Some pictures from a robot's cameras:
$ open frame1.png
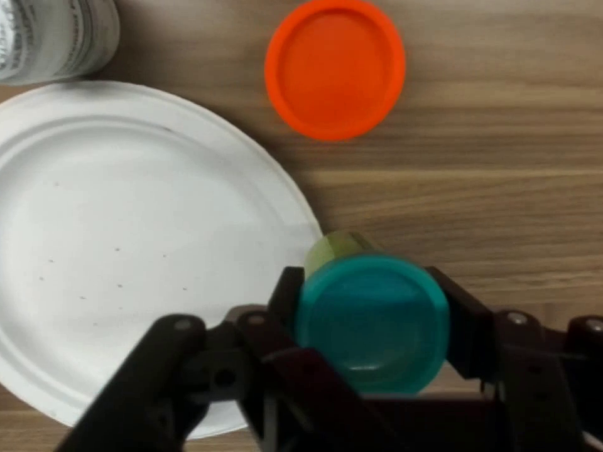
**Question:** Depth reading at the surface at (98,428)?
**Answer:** Looking through the camera, the surface at (98,428) is about 8.3 cm away.

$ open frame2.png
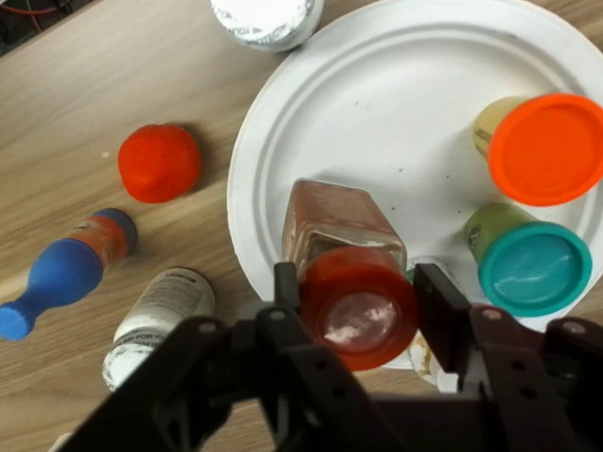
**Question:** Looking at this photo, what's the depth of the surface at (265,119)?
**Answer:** The camera sees the surface at (265,119) at a depth of 24.7 cm.

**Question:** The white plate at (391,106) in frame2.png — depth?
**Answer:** Seen from the camera, the white plate at (391,106) in frame2.png lies at a depth of 25.8 cm.

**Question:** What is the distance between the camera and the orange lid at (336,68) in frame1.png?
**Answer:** The photo places the orange lid at (336,68) in frame1.png at a depth of 17.3 cm.

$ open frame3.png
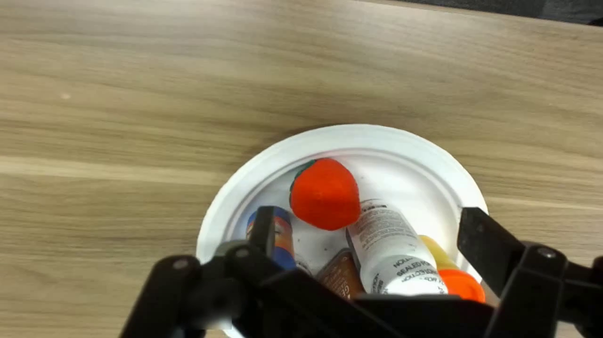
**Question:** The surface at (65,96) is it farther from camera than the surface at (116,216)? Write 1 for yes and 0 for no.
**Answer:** 0

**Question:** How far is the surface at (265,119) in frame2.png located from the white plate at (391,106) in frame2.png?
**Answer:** Between the surface at (265,119) in frame2.png and the white plate at (391,106) in frame2.png, the distance is 7.1 cm.

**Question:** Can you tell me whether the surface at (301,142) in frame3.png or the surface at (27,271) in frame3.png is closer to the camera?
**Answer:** Between the surface at (27,271) in frame3.png and the surface at (301,142) in frame3.png, the nearer to the camera turns out to be the surface at (301,142) in frame3.png.

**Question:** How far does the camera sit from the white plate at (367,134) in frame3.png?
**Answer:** The camera is separated from the white plate at (367,134) in frame3.png by 22.1 cm.

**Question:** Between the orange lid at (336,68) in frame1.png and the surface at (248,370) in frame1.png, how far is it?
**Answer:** A straight line from the surface at (248,370) in frame1.png to the orange lid at (336,68) in frame1.png would be 11.4 cm long.

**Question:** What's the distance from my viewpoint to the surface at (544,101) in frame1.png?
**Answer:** Along the camera's viewing axis, the surface at (544,101) in frame1.png is 22.9 cm out.

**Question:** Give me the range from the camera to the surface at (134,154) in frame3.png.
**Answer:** The surface at (134,154) in frame3.png lies at roughly 23.3 cm from the camera.

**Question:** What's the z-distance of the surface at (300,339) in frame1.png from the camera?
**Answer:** From the lens, the surface at (300,339) in frame1.png is about 11.5 cm away.

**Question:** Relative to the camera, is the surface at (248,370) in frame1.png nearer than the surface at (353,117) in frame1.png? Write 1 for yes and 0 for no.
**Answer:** 1

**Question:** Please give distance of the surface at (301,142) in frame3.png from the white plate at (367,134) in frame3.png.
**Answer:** Taking depth into account, the surface at (301,142) in frame3.png and the white plate at (367,134) in frame3.png are 4.3 cm apart.

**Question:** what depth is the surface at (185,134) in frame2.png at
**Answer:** Seen from the camera, the surface at (185,134) in frame2.png lies at a depth of 25.1 cm.

